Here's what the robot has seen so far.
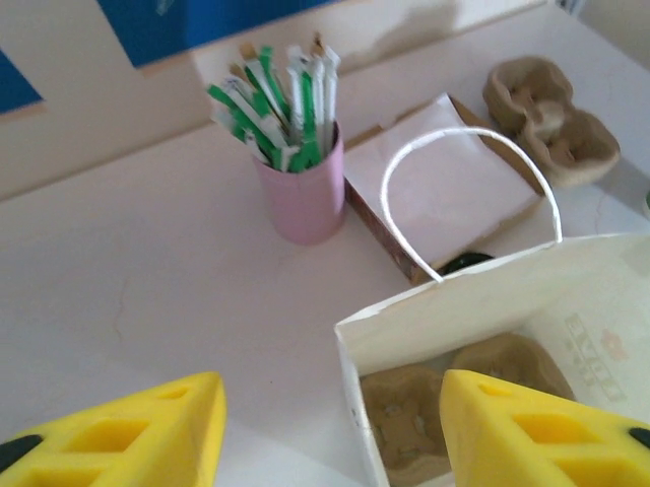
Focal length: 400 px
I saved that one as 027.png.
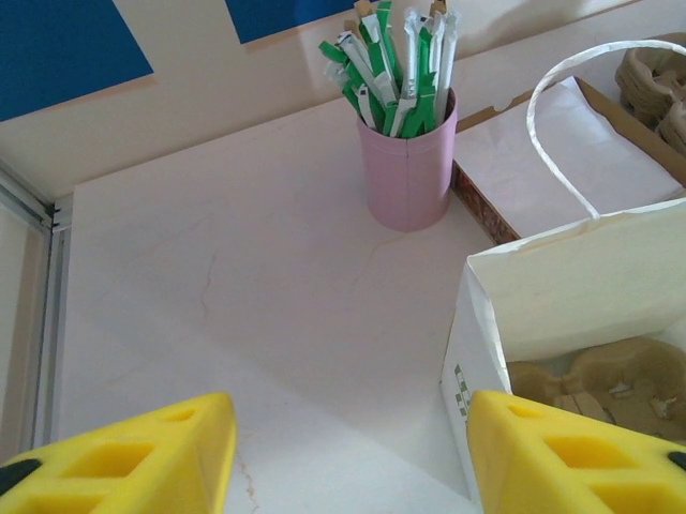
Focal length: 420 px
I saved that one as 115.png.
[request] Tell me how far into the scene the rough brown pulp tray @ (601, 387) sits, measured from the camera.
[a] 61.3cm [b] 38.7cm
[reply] b
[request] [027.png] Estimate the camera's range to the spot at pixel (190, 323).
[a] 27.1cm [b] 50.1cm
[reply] b
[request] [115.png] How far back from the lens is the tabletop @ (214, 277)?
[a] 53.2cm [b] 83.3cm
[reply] a
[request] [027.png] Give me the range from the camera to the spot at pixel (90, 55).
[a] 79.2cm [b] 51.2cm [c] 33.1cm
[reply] b
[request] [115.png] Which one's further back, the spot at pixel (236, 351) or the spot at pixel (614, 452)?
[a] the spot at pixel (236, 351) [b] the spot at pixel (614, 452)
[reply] a
